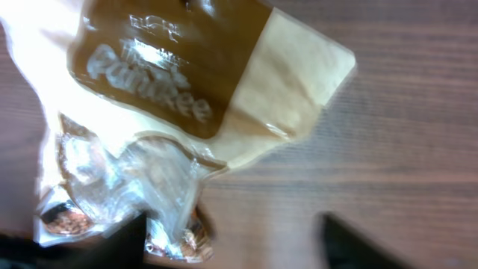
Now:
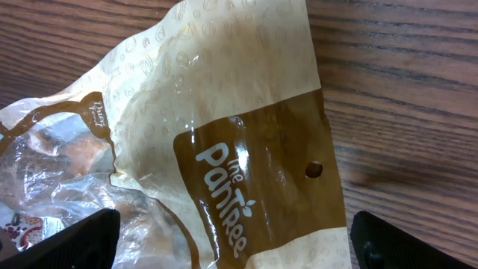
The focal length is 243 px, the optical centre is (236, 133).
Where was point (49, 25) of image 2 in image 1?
out of view
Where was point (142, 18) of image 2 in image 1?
out of view
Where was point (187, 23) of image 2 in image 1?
out of view
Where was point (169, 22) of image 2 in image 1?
out of view
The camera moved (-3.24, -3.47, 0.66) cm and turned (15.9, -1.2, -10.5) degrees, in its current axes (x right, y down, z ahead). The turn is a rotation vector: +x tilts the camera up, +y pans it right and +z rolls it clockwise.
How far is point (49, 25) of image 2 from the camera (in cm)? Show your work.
In image 1: out of view, so can't triangulate
Depth by eye ≈ 12.9 cm
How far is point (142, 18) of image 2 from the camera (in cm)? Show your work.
In image 1: out of view, so can't triangulate
Depth by eye ≈ 11.2 cm
